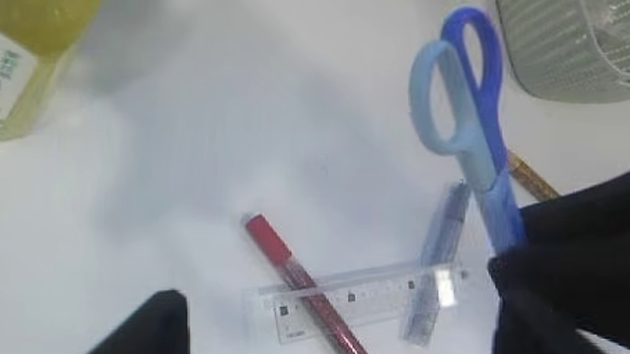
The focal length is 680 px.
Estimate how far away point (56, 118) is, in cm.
38.9
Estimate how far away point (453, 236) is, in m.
0.50
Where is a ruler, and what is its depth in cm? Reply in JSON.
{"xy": [368, 296], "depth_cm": 45.9}
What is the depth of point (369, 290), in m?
0.46
